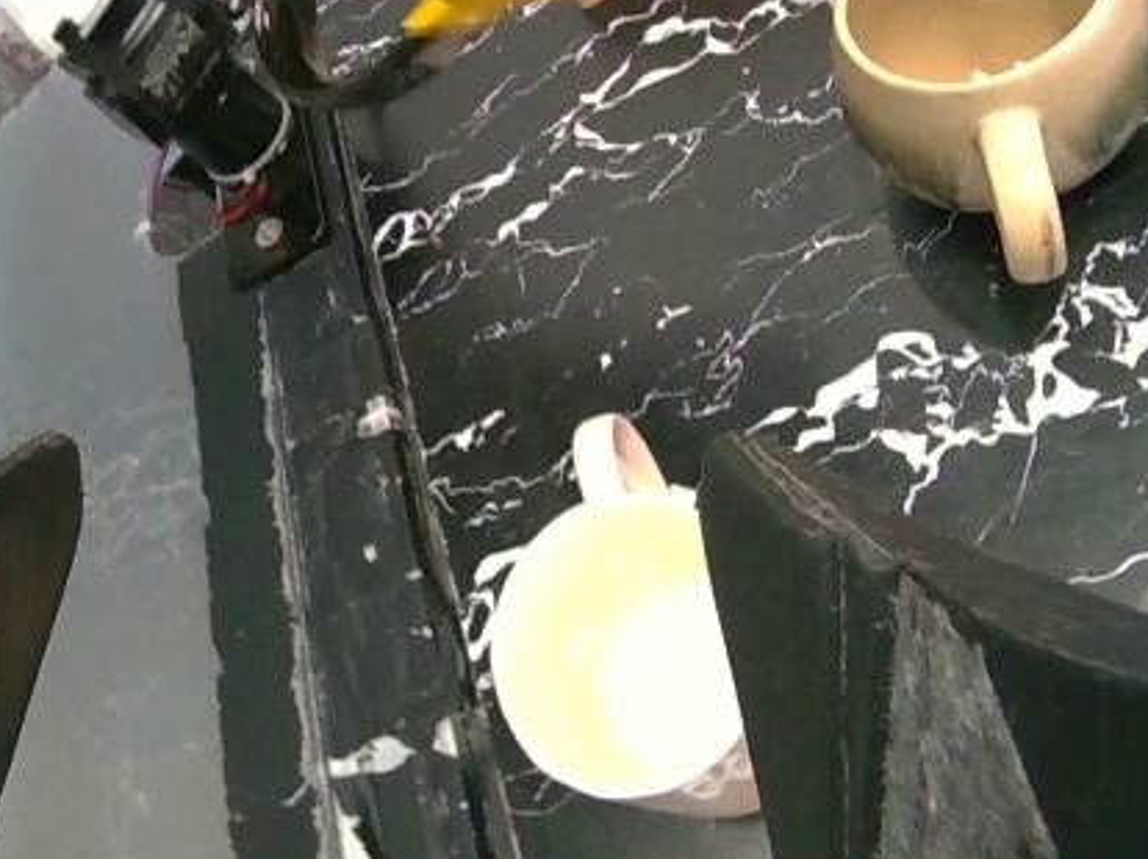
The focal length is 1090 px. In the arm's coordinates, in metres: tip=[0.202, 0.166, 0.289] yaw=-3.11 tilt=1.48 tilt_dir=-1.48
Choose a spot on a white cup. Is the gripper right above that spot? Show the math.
White cup: at (611, 677)
Going straight down, the gripper lands at: (872, 780)
Error right in the image ≈ -0.065 m
Error up in the image ≈ 0.031 m
Image right, in the arm's axes = (cos(yaw), sin(yaw)) = (cos(-3.11), sin(-3.11)) = (-1.000, -0.032)
Image up, in the arm's axes = (-sin(yaw), cos(yaw)) = (0.032, -1.000)
Move = error right · image right + error up · image up = -0.065 · (-1.000, -0.032) + 0.031 · (0.032, -1.000) = (0.066, -0.029) m
New position = tip + move = (0.202, 0.166) + (0.066, -0.029) = (0.268, 0.137) m
Distance to move = √(0.066² + (-0.029)²) = 0.072 m
Lined up (within 0.02 m)? 0.072 ≥ 0.02, so no
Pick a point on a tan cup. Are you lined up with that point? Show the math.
Tan cup: at (994, 26)
Going straight down, the gripper lands at: (872, 780)
Error right in the image ≈ 0.109 m
Error up in the image ≈ 0.237 m
Image right, in the arm's axes = (cos(yaw), sin(yaw)) = (cos(-3.11), sin(-3.11)) = (-1.000, -0.032)
Image up, in the arm's axes = (-sin(yaw), cos(yaw)) = (0.032, -1.000)
Move = error right · image right + error up · image up = 0.109 · (-1.000, -0.032) + 0.237 · (0.032, -1.000) = (-0.101, -0.240) m
New position = tip + move = (0.202, 0.166) + (-0.101, -0.240) = (0.101, -0.074) m
Distance to move = √((-0.101)² + (-0.240)²) = 0.260 m
Lined up (within 0.02 m)? 0.260 ≥ 0.02, so no
